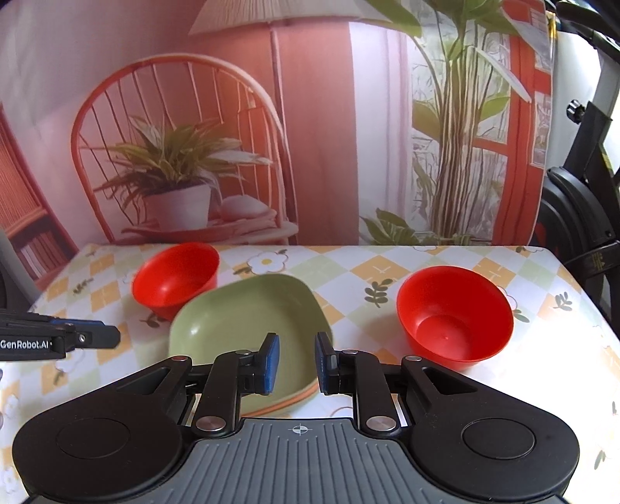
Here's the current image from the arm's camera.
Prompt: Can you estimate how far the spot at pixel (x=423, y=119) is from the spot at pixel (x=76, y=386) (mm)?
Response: 639 millimetres

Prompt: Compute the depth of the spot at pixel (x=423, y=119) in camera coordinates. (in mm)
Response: 395 millimetres

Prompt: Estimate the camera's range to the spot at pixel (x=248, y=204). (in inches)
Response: 20.7 inches

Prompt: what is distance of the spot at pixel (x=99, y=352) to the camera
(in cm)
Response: 30.6 centimetres

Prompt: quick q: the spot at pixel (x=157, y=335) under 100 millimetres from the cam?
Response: nope

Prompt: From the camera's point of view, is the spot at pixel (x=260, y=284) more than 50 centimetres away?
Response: nope

